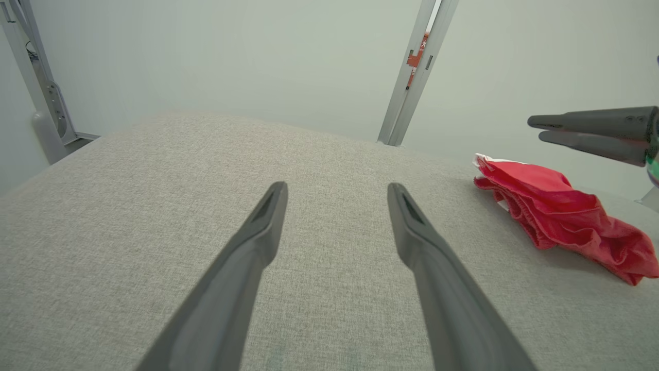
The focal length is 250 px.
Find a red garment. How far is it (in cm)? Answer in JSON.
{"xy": [559, 213], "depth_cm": 24.9}
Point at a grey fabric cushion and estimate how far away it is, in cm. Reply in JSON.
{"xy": [120, 223], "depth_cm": 21.0}
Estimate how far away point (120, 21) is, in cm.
61.0
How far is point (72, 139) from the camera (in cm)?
78.7
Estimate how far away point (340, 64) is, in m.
0.655
